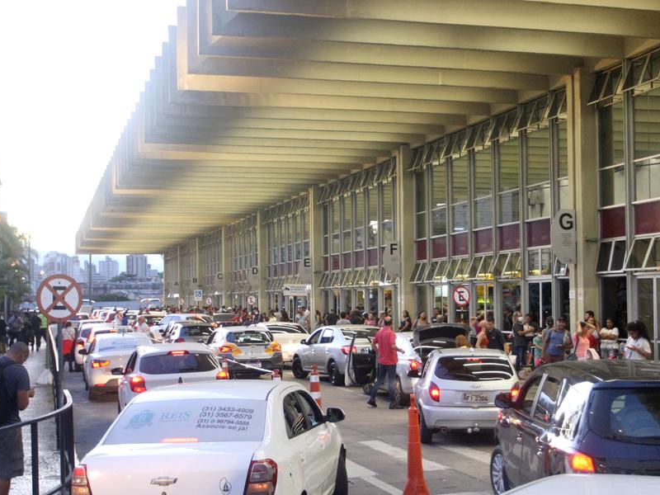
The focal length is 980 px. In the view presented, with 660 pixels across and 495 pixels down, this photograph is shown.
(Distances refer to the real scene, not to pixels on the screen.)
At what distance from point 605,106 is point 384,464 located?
14.6 metres

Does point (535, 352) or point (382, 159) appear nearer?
point (535, 352)

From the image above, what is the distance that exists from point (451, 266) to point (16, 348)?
24493 millimetres

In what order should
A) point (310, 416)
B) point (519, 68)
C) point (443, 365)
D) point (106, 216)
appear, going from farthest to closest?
point (106, 216), point (519, 68), point (443, 365), point (310, 416)

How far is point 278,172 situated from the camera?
4269 cm

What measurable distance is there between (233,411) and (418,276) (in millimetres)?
28478

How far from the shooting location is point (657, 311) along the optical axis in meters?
22.4

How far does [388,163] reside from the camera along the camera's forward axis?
39.1 m

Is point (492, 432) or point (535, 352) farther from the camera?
point (535, 352)

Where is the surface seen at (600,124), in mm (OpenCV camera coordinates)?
(6884, -3145, 24587)

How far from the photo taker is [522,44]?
72.3 ft

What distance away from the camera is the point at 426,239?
3550 cm

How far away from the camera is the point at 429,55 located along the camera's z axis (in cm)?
2319

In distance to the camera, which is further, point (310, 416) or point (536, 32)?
point (536, 32)

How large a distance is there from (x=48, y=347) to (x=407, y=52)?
1447 cm

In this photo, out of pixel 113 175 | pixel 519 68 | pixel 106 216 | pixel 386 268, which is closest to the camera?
pixel 519 68

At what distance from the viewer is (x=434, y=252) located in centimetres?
3511

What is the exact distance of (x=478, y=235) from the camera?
3162 cm

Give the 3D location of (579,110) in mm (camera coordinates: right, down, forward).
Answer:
(6322, -3462, 24474)

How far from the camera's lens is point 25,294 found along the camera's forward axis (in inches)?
2818

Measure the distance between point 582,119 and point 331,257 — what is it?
23.8 m

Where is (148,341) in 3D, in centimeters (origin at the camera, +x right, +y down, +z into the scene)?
(-439, 229, 2386)

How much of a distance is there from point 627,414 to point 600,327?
1700cm
